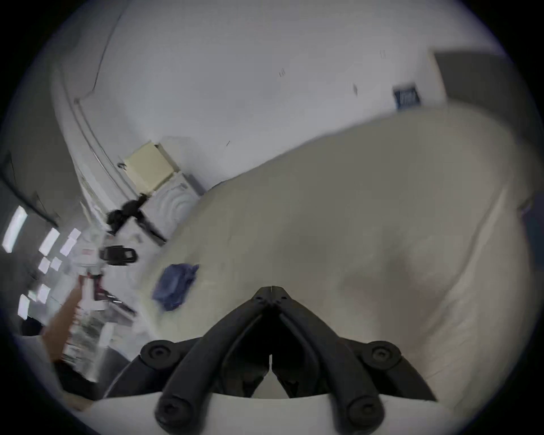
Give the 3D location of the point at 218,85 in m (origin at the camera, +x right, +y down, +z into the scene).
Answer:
(-0.369, -0.907, 0.823)

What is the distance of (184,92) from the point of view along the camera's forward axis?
88.7 cm

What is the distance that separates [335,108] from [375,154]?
1.681 feet

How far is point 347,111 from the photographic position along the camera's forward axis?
752mm

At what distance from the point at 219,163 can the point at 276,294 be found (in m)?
1.38

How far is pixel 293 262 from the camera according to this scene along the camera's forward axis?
33.2 cm

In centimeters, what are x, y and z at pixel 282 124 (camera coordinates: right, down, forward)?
(7.0, -60.6, 92.8)

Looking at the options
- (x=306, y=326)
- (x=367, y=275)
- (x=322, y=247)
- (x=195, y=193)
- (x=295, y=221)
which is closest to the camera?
(x=306, y=326)

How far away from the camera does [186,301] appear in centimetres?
39.2

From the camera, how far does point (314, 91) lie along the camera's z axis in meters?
0.73

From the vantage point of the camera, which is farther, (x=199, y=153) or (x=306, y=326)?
(x=199, y=153)

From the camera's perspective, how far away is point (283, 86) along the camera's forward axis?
755 millimetres

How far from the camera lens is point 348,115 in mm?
767

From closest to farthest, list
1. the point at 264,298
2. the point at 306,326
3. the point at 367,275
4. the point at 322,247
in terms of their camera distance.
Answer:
the point at 306,326 → the point at 264,298 → the point at 367,275 → the point at 322,247

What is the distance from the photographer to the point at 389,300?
0.595 feet

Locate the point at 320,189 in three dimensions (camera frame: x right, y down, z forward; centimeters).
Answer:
(15.1, -9.1, 48.9)

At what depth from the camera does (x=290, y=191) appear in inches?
22.37

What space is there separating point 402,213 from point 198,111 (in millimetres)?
1381

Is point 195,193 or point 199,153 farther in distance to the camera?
point 195,193

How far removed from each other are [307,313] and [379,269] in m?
0.23

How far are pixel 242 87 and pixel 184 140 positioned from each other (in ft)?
2.40

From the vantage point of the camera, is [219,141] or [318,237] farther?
[219,141]

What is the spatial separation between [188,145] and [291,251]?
1394 millimetres
